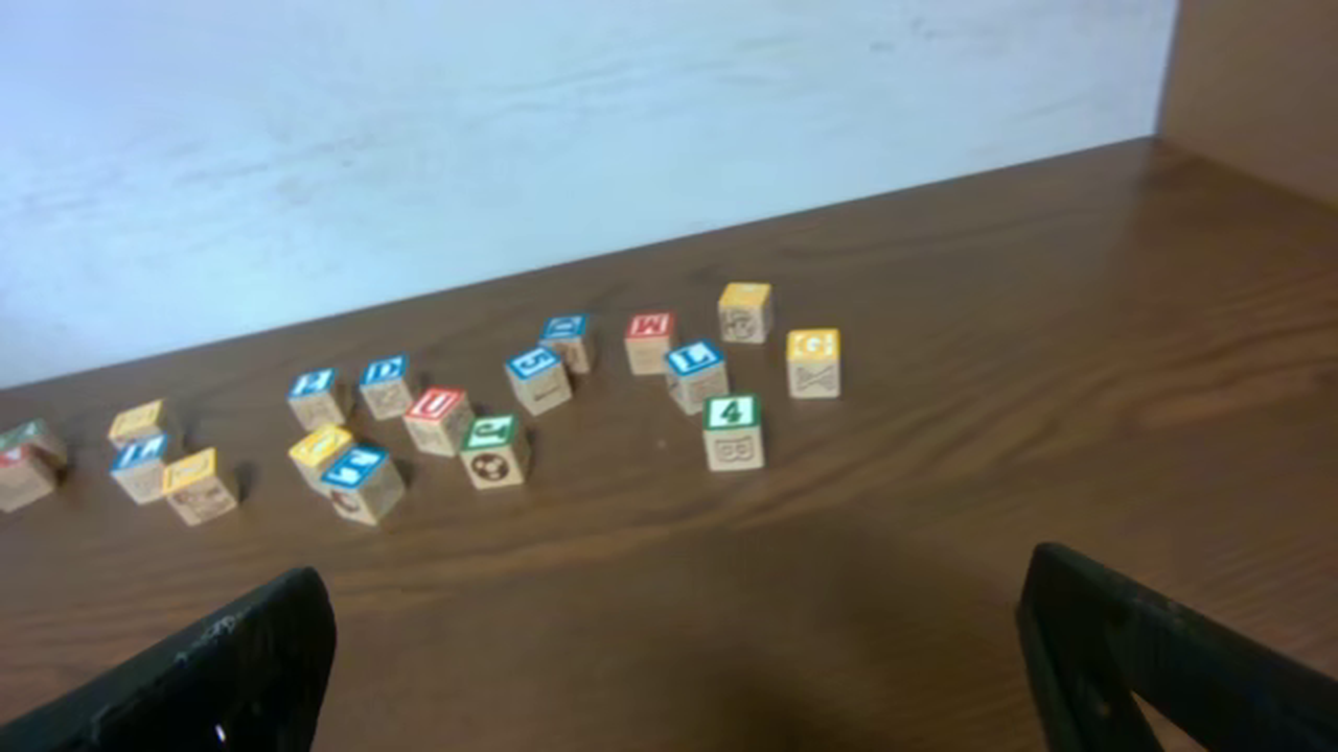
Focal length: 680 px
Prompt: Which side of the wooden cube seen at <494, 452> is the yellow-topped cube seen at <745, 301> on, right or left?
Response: Right

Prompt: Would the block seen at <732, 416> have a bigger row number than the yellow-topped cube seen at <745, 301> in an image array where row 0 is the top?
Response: Yes

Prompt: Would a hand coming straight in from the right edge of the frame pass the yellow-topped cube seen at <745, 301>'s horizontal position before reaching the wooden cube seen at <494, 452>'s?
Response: Yes

